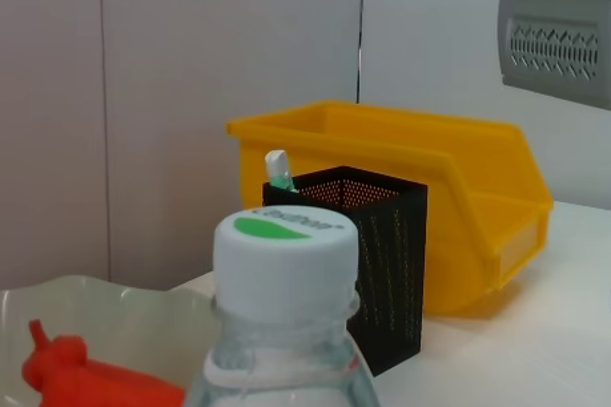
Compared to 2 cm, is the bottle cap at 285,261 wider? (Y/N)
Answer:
Y.
